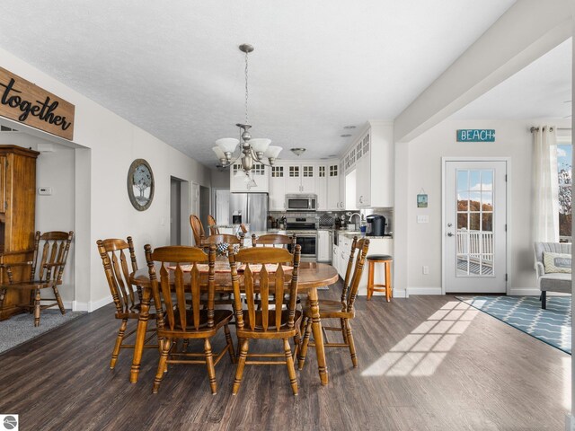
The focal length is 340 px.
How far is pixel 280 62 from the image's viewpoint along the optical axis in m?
3.17

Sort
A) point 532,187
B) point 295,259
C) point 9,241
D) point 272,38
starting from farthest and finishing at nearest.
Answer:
point 532,187 → point 9,241 → point 272,38 → point 295,259

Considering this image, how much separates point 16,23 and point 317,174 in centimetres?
630

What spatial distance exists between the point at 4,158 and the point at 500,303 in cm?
645

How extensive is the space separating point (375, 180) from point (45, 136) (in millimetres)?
4154

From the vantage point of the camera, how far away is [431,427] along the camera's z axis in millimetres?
1910

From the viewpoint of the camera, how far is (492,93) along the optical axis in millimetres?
4031

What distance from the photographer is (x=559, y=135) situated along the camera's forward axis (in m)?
5.15

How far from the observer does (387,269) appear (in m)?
4.81

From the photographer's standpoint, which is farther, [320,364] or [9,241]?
[9,241]

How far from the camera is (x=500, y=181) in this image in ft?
16.8

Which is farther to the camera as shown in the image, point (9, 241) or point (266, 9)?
point (9, 241)

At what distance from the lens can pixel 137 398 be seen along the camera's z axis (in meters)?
2.20

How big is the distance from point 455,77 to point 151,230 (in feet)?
16.2

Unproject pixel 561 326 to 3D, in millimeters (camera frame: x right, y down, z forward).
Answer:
(2904, 1174, 3641)

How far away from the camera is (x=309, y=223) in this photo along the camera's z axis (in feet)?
27.6

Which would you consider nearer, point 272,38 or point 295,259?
point 295,259

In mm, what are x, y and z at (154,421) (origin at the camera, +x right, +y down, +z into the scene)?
(-757, 1171, 1953)

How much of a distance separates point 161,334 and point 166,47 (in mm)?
2291

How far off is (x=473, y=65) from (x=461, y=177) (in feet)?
8.63

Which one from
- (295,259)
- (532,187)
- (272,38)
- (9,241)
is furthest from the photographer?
(532,187)

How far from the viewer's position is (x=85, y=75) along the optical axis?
3475 mm

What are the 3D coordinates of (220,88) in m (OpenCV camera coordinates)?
(-0.74, -1.40, 3.80)
